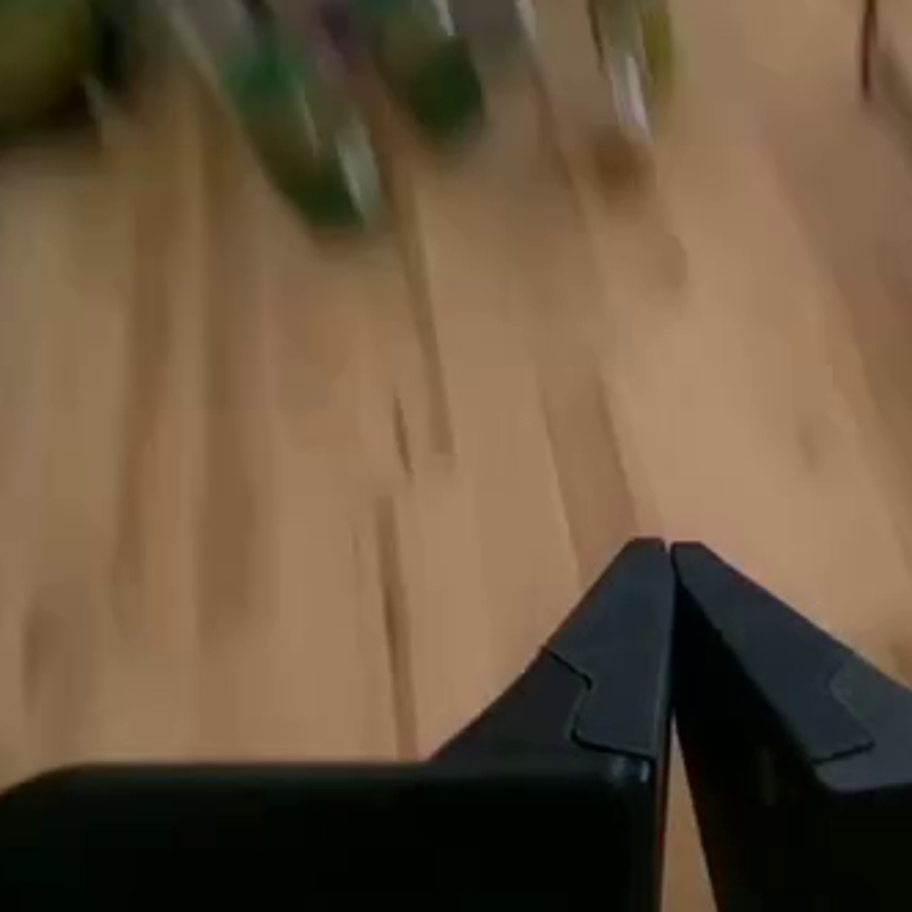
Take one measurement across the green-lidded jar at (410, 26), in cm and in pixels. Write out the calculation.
Physical span ≈ 4.2 cm
Opposite edges: (371, 42), (448, 12)
Apparent span = √((448 − 371)² + (42 − 12)²) = 83 px
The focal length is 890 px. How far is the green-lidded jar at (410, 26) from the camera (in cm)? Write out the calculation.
Distance from the camera = focal length × physical span / apparent span = 890 × 4.2 / 83 = 45.0 cm
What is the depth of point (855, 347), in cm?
39.9
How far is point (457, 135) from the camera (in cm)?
49.7
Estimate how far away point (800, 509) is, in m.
0.37
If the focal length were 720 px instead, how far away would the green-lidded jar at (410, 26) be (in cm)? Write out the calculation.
Distance from the camera = focal length × physical span / apparent span = 720 × 4.2 / 83 = 36.4 cm
